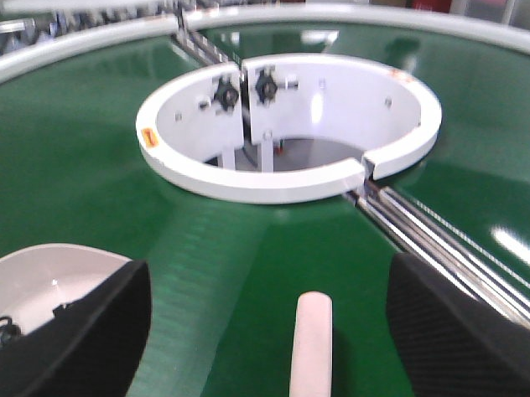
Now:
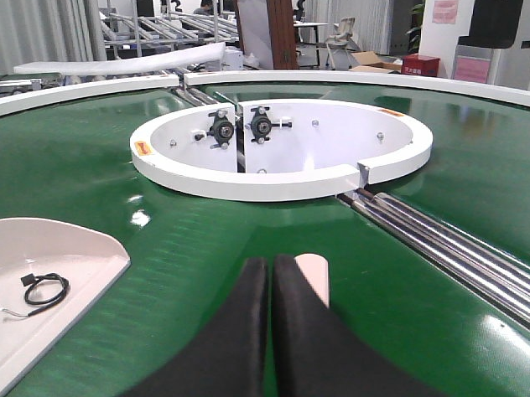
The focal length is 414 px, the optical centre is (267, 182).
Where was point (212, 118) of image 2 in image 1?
[216, 84]
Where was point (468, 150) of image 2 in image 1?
[477, 124]
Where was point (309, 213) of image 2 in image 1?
[315, 217]
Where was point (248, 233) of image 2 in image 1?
[257, 243]
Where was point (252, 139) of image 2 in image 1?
[258, 102]
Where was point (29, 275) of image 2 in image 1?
[59, 307]
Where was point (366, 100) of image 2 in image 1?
[375, 50]
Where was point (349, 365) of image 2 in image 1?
on the gripper
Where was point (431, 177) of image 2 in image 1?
[437, 164]
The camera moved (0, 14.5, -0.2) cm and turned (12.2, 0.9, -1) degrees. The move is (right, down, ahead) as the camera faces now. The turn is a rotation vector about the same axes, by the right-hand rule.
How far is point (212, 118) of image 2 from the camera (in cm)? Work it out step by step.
Same point in image 1: (216, 84)
Lens distortion: small
Without the rotation = (216, 84) rotated by (-12.2, -0.9, 1) degrees = (212, 173)
Shift in y = 173 - 118 = 55 px
Pixels from centre = 173 - 182 = -9 px
Depth = (focal length · move down - pixels from centre · move ahead) / shift = (414 · 14.5 - (-9) · (-0.2)) / 55 = (6003 - 1.8) / 55 = 6001.2 / 55 = 109.1 cm
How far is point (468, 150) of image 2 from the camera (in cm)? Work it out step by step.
Same point in image 1: (477, 124)
Lens distortion: small
Without the rotation = (477, 124) rotated by (-12.2, -0.9, 1) degrees = (468, 216)
Shift in y = 216 - 150 = 66 px
Pixels from centre = 216 - 182 = 34 px
Depth = (focal length · move down - pixels from centre · move ahead) / shift = (414 · 14.5 - 34 · (-0.2)) / 66 = (6003 - (-6.8)) / 66 = 6009.8 / 66 = 91.1 cm
